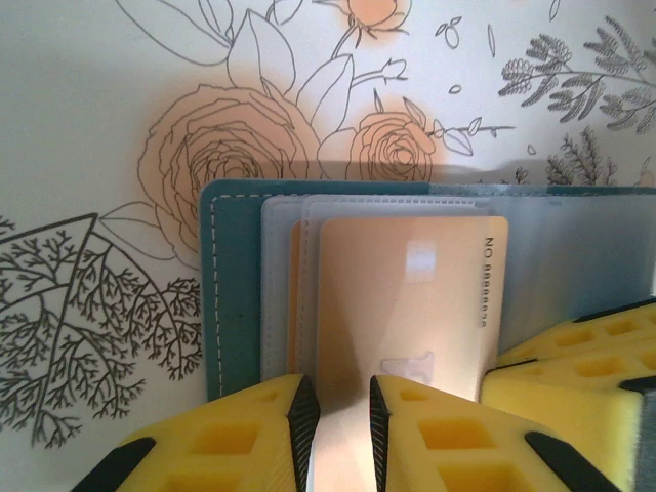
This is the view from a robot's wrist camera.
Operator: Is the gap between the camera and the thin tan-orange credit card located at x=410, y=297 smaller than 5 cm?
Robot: No.
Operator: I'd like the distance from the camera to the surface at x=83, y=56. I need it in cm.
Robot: The camera sees the surface at x=83, y=56 at a depth of 7.3 cm.
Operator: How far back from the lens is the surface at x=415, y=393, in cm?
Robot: The surface at x=415, y=393 appears at a camera distance of 7.9 cm.
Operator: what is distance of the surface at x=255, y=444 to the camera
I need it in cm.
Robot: The camera sees the surface at x=255, y=444 at a depth of 6.1 cm.
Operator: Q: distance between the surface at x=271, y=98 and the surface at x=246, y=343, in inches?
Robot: The surface at x=271, y=98 and the surface at x=246, y=343 are 2.2 in apart.
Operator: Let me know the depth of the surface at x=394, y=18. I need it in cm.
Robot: In camera coordinates, the surface at x=394, y=18 has a depth of 9.9 cm.
